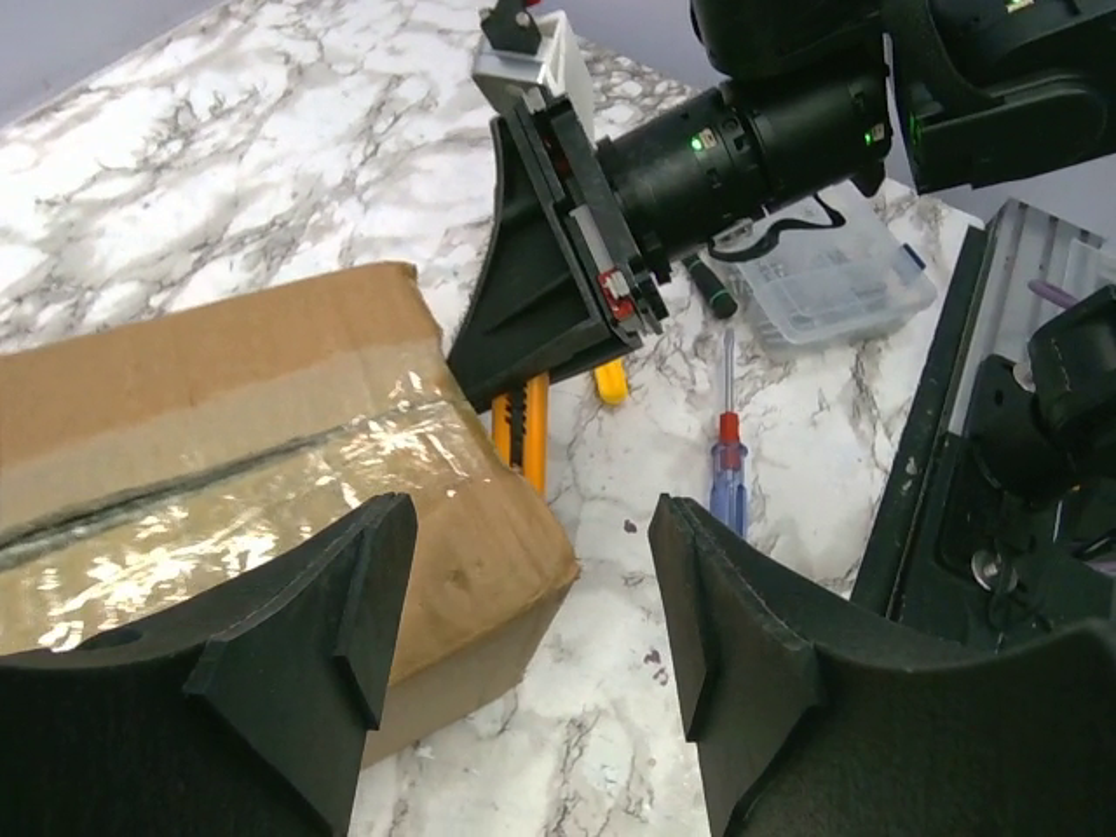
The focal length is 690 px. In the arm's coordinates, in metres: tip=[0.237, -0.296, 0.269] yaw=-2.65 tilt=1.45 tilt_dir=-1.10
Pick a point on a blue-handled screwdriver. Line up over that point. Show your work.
Blue-handled screwdriver: at (729, 496)
Going straight down, the gripper lands at: (519, 580)
Gap right in the image ≈ 0.140 m
Gap up in the image ≈ 0.130 m
Image right, in the arm's axes = (cos(yaw), sin(yaw)) = (cos(-2.65), sin(-2.65)) = (-0.882, -0.472)
Image up, in the arm's axes = (-sin(yaw), cos(yaw)) = (0.472, -0.882)
Move = gap right × image right + gap up × image up = 0.140 × (-0.882, -0.472) + 0.130 × (0.472, -0.882) = (-0.062, -0.181) m
Goal = tip + move = (0.237, -0.296) + (-0.062, -0.181) = (0.175, -0.477) m
Length of the move = √((-0.062)² + (-0.181)²) = 0.191 m
Already lined up (within 0.02 m)? 0.191 ≥ 0.02, so no
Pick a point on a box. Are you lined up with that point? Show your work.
Box: at (180, 445)
Going straight down, the gripper lands at: (519, 580)
Gap right in the image ≈ -0.093 m
Gap up in the image ≈ 0.029 m
Image right, in the arm's axes = (cos(yaw), sin(yaw)) = (cos(-2.65), sin(-2.65)) = (-0.882, -0.472)
Image up, in the arm's axes = (-sin(yaw), cos(yaw)) = (0.472, -0.882)
Move = gap right × image right + gap up × image up = -0.093 × (-0.882, -0.472) + 0.029 × (0.472, -0.882) = (0.096, 0.018) m
Goal = tip + move = (0.237, -0.296) + (0.096, 0.018) = (0.333, -0.278) m
Length of the move = √(0.096² + 0.018²) = 0.098 m
Lined up (within 0.02 m)? 0.098 ≥ 0.02, so no
